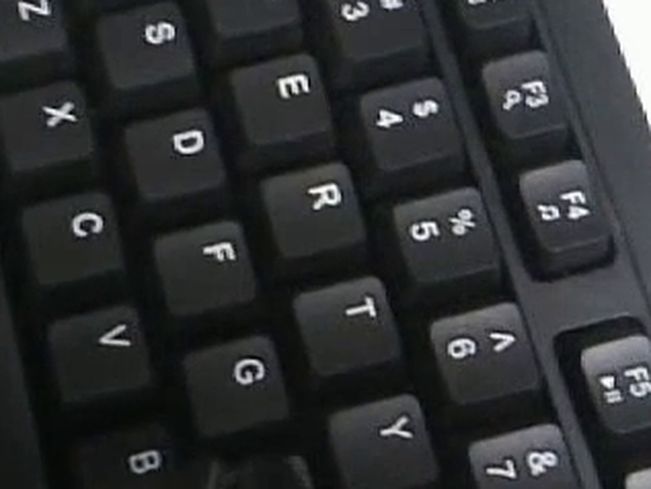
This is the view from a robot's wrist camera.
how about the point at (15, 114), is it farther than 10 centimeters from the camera yes
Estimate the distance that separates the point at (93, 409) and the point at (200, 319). ~2 centimeters
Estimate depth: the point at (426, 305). Somewhere near 16 centimeters.
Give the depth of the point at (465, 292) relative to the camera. The point at (465, 292) sits about 16 centimeters away.
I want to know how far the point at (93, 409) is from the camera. Estimated at 15 centimeters.
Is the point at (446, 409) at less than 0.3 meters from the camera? yes
